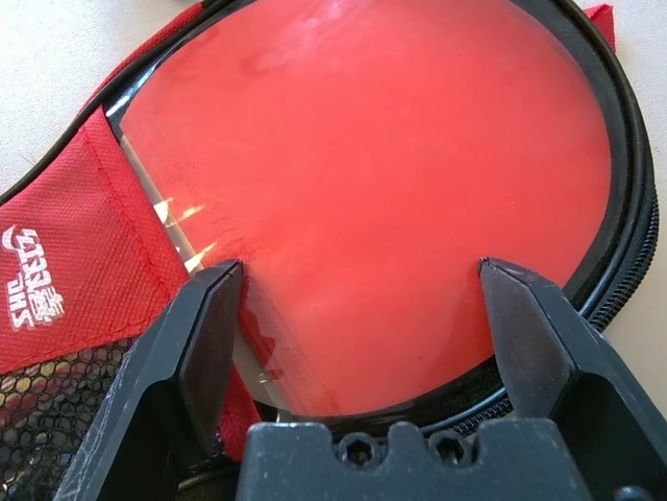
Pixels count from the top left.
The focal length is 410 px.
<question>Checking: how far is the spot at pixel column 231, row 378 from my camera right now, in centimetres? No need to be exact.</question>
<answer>Maybe 11 centimetres.</answer>
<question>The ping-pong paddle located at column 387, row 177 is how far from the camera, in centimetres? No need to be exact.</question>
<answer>Estimated at 13 centimetres.</answer>
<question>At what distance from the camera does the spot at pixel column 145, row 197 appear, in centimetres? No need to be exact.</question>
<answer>The camera is 12 centimetres from the spot at pixel column 145, row 197.</answer>
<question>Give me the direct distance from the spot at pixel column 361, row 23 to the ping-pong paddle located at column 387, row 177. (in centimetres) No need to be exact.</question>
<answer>Close to 6 centimetres.</answer>
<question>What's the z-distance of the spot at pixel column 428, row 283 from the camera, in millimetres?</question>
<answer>I'd say 117 millimetres.</answer>
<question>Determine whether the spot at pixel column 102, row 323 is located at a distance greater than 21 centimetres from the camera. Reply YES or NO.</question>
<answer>NO</answer>
